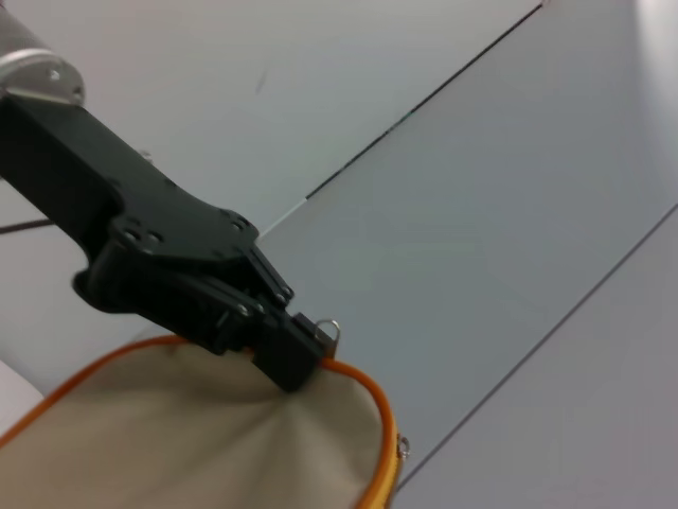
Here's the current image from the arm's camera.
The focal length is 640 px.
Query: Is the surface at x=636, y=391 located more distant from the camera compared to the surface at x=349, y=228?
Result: no
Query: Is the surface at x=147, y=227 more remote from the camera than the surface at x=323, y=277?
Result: no
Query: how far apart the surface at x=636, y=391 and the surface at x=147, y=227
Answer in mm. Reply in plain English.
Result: About 472 mm, straight-line.
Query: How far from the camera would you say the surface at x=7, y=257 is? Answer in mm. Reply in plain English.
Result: The surface at x=7, y=257 sits about 706 mm away.
